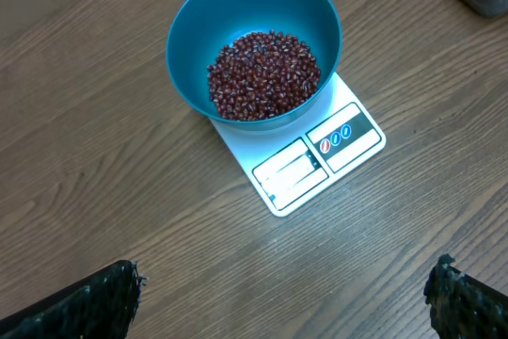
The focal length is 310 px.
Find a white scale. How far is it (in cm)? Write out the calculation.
Position in the image: (297, 156)
Edge pixels: (244, 171), (355, 96)
Apparent size = sqrt((355 - 244)^2 + (171 - 96)^2) = 134 px
Real size ≈ 15.4 cm
Distance from the camera = focal length * real size / apparent size = 310 * 15.4 / 134 = 35.6 cm
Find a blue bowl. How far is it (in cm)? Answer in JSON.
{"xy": [212, 22], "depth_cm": 33.3}
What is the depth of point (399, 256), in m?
0.33
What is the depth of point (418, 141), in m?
0.35
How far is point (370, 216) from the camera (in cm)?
33.9
